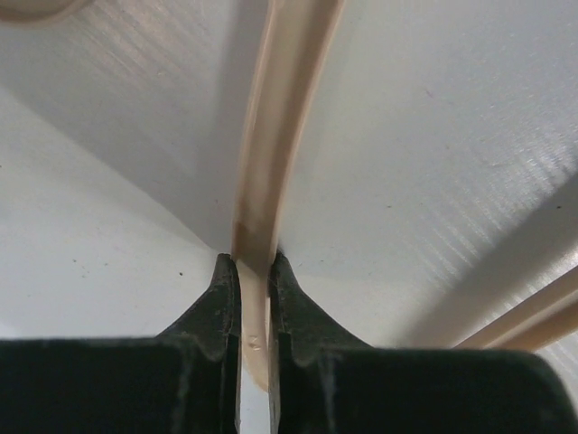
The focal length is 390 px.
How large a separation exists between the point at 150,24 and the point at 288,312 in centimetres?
7.7

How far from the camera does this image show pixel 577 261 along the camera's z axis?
0.120 meters

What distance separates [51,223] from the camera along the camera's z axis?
156 mm

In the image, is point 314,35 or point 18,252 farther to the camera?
point 18,252

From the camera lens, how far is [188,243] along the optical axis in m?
0.148

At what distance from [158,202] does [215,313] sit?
2.46 inches

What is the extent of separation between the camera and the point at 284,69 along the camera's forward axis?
9.4 centimetres

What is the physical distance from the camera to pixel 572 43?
82 millimetres

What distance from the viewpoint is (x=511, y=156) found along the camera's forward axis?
10.1 centimetres

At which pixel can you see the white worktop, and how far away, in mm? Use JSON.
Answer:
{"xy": [464, 117], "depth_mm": 96}

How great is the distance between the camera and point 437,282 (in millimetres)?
138

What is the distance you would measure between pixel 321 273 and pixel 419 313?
4.1 cm

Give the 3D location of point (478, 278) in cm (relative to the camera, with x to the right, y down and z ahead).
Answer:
(6.2, 2.0, 13.2)

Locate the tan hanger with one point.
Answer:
(279, 136)

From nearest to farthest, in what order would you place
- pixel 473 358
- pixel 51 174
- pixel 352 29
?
pixel 473 358 < pixel 352 29 < pixel 51 174

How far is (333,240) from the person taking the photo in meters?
0.132

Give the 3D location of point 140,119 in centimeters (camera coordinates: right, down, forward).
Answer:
(-4.4, -2.9, 11.2)

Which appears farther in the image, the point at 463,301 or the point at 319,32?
the point at 463,301

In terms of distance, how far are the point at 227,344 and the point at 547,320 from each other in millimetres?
117
